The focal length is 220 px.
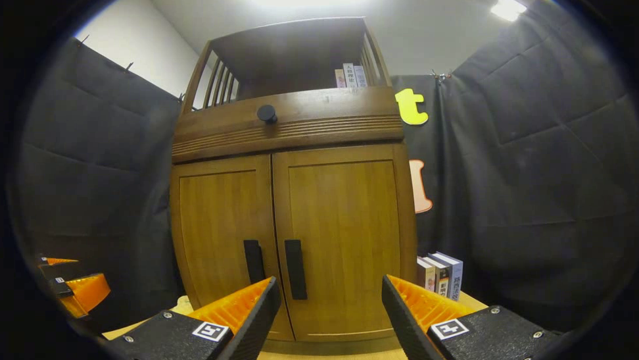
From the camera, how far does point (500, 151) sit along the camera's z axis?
65.3 cm

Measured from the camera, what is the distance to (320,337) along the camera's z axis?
378 millimetres

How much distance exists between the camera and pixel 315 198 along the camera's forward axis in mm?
409

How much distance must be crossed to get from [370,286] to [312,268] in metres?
0.129

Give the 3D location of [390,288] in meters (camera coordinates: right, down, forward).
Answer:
(0.048, 0.084, 0.121)

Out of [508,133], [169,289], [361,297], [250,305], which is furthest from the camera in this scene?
[169,289]

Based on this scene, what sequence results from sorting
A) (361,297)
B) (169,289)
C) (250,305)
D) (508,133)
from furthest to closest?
(169,289) → (508,133) → (361,297) → (250,305)

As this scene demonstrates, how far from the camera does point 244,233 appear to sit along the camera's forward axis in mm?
412

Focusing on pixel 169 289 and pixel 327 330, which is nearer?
pixel 327 330

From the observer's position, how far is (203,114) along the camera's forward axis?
47.1 centimetres

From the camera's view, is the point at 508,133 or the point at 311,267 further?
the point at 508,133

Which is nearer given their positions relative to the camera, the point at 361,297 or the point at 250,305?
the point at 250,305

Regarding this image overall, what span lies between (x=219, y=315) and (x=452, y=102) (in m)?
1.309

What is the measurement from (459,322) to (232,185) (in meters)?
0.452

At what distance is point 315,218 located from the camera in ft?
1.324

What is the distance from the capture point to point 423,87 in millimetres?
1112

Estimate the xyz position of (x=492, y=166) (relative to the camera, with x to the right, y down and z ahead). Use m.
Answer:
(0.757, -0.071, 0.701)

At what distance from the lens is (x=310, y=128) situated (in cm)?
43.6

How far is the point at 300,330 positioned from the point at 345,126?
0.546m

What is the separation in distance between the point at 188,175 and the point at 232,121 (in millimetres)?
181

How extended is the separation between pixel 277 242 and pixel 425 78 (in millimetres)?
1369

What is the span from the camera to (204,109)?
18.76 inches

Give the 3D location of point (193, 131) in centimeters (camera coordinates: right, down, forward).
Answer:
(-32.4, -14.0, 46.0)
